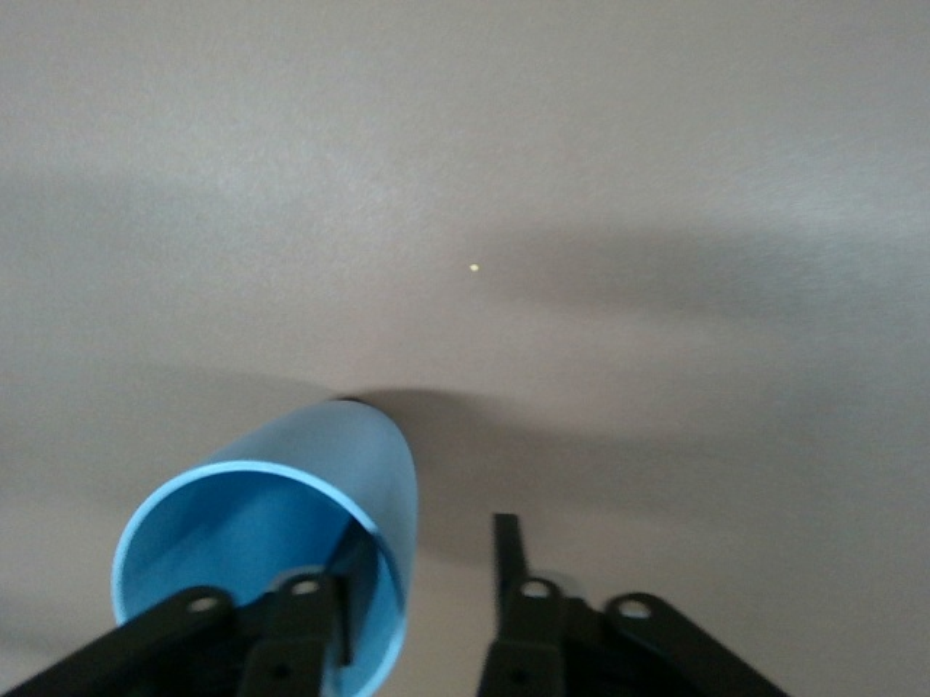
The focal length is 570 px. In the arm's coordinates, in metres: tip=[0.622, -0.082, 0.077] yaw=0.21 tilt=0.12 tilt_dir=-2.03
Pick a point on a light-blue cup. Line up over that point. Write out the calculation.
Light-blue cup: pixel (284, 543)
Where the gripper would land: (460, 461)
Gap right in the image ≈ -0.067 m
Gap up in the image ≈ -0.022 m
Image right, in the arm's axes = (cos(yaw), sin(yaw)) = (cos(0.21), sin(0.21)) = (0.978, 0.208)
Image up, in the arm's axes = (-sin(yaw), cos(yaw)) = (-0.208, 0.978)
Move = gap right · image right + gap up · image up = -0.067 · (0.978, 0.208) + (-0.022) · (-0.208, 0.978) = (-0.061, -0.035) m
Target = tip + move = (0.622, -0.082) + (-0.061, -0.035) = (0.561, -0.117) m
Length of the move = √((-0.061)² + (-0.035)²) = 0.070 m
Lined up before the move (within 0.02 m)? 0.070 ≥ 0.02, so no
